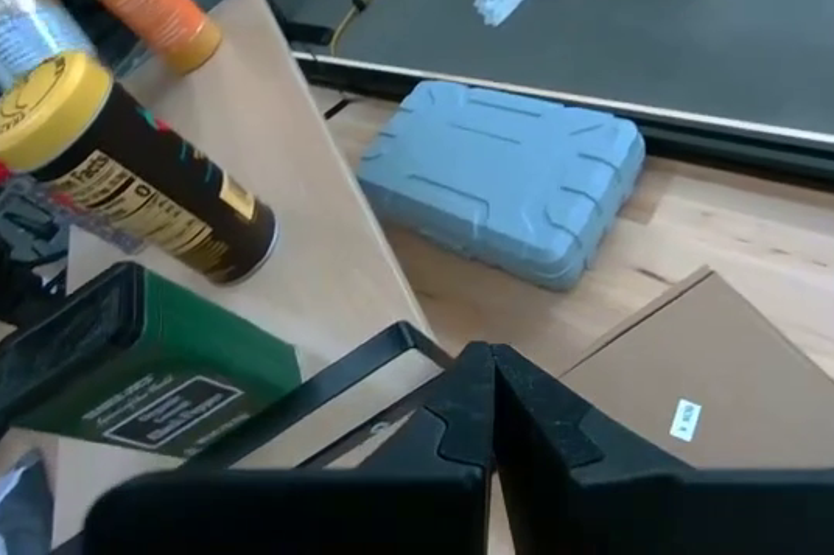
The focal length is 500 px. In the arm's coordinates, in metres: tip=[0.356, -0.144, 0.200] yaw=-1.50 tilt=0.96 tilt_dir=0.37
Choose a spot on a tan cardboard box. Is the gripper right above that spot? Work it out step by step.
Tan cardboard box: pixel (694, 373)
Going straight down, the gripper lands at: (617, 493)
Error right in the image ≈ 0.050 m
Error up in the image ≈ 0.044 m
Image right, in the arm's axes = (cos(yaw), sin(yaw)) = (cos(-1.50), sin(-1.50)) = (0.071, -0.997)
Image up, in the arm's axes = (-sin(yaw), cos(yaw)) = (0.997, 0.071)
Move = error right * image right + error up * image up = 0.050 * (0.071, -0.997) + 0.044 * (0.997, 0.071) = (0.047, -0.047) m
Goal = tip + move = (0.356, -0.144) + (0.047, -0.047) = (0.403, -0.191) m
Distance to move = sqrt(0.047^2 + (-0.047)^2) = 0.066 m
Lined up (within 0.02 m)? 0.066 >= 0.02, so no
